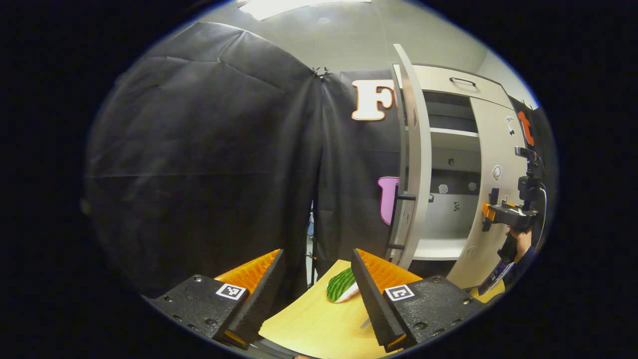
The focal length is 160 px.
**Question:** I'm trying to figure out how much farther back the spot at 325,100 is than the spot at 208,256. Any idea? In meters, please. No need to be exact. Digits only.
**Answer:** 0.48

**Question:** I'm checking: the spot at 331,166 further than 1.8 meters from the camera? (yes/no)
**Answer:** no

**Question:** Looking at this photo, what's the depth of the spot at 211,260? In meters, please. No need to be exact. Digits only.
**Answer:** 0.32

